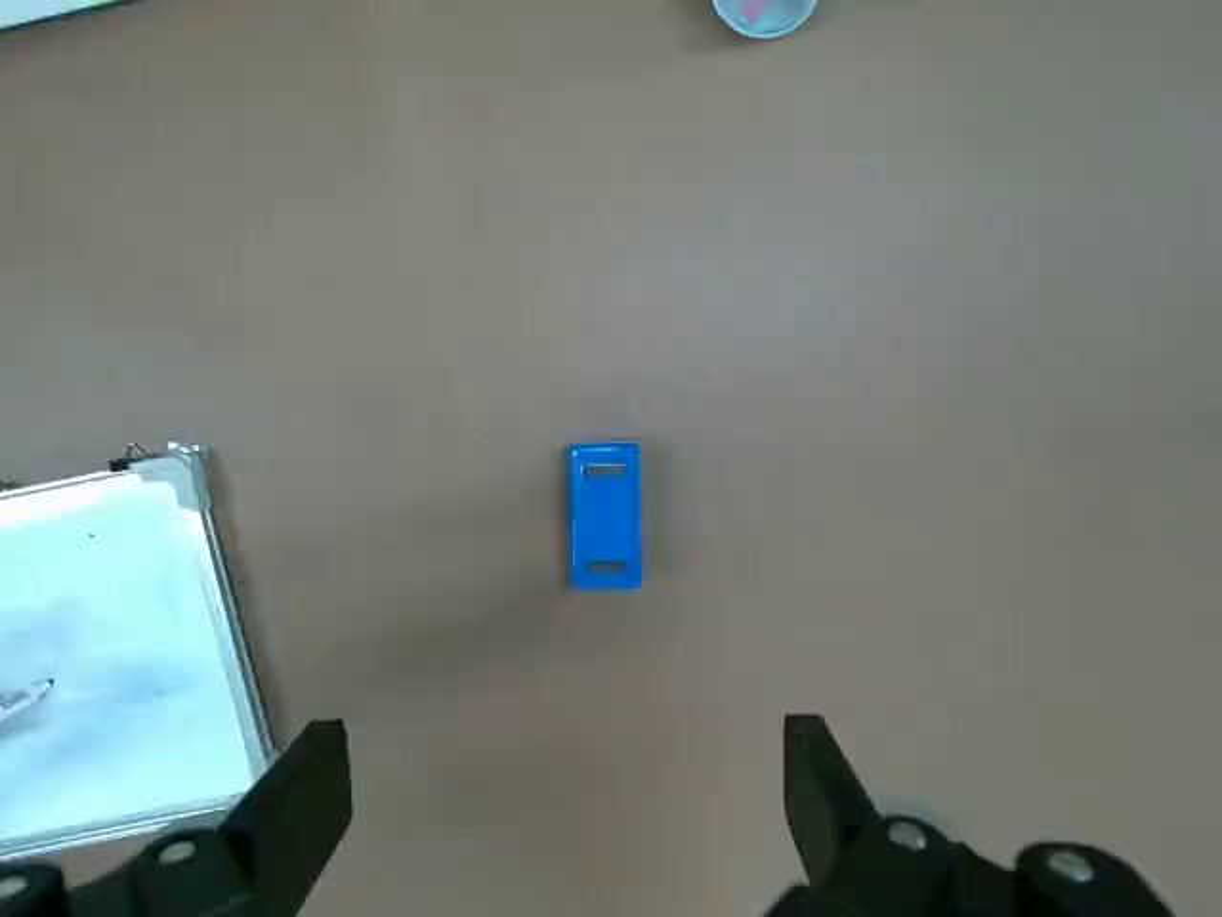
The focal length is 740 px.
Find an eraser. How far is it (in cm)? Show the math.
Position in the image: (606, 512)
Endpoints: (604, 444), (604, 589)
Size in the image = 589 - 444 = 145 px
Physical size ≈ 10.8 cm
Depth = focal length * physical size / size in the image = 740 * 10.8 / 145 = 55.1 cm
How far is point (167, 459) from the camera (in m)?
0.562
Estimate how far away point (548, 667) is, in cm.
58.9
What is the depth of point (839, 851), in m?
0.106
